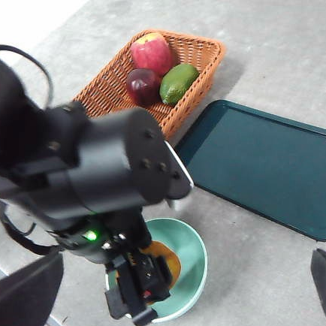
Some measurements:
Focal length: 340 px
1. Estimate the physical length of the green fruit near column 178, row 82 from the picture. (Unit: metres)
0.077 m
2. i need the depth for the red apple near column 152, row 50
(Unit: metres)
0.578 m
